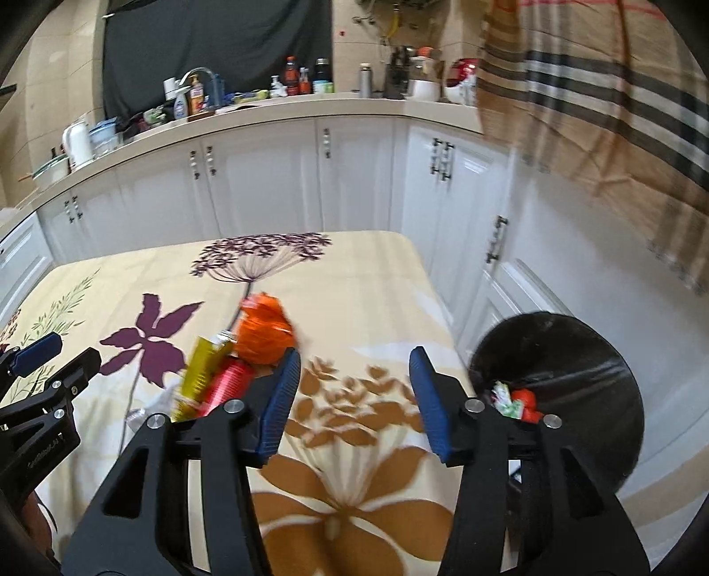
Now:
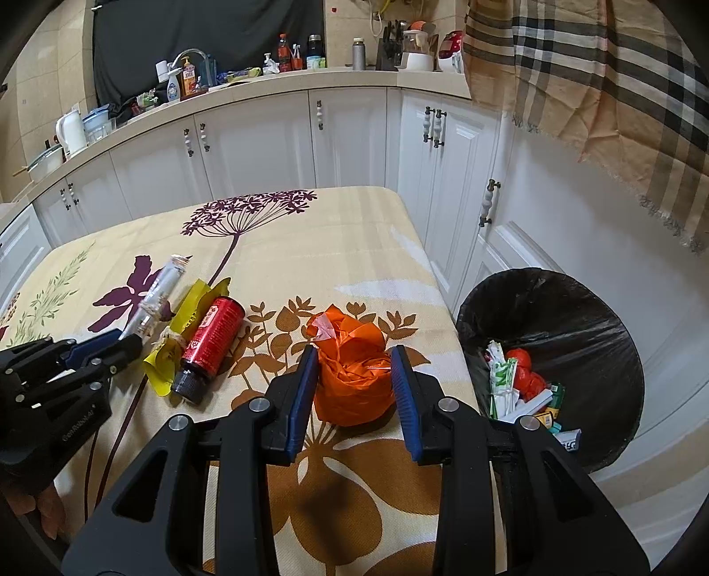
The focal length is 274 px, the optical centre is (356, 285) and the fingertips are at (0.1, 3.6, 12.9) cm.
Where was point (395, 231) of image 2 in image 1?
[413, 286]
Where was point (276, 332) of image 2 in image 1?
[298, 395]
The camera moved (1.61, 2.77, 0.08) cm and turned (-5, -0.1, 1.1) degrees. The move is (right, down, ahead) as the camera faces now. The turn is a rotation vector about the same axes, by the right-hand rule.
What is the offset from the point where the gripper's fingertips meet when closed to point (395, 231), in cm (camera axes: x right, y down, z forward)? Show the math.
Same point in image 1: (413, 286)
Lens distortion: small
With the camera's turn undone = (413, 286) rotated by (5, 0.1, -1.1) degrees = (413, 261)
Parallax in y = 261 − 231 = 30 px
Pixels from centre = 261 − 285 = -24 px
Depth = (focal length × move down − pixels from centre × move ahead) ÷ parallax = (274 × 2.77 − (-24) × 0.08) ÷ 30 = (758.98 − (-1.92)) ÷ 30 = 760.9 ÷ 30 = 25.4 cm
Right of the camera ≈ 3.8 cm
Down from the camera ≈ -5.2 cm
Offset = (right, down, depth) − fingertips = (3.8, -5.2, 25.4) − (0.1, 3.6, 12.9) = (3.7, -8.8, 12.5) cm
Between the fingers? no
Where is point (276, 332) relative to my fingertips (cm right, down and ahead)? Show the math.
Same point in image 1: (298, 395)
Lens distortion: too large to triangulate
Estimated depth ≈ 17.1 cm
Right of the camera ≈ -5.2 cm
Down from the camera ≈ 3.1 cm
Offset = (right, down, depth) − fingertips = (-5.2, 3.1, 17.1) − (0.1, 3.6, 12.9) = (-5.3, -0.5, 4.2) cm
Between the fingers? no
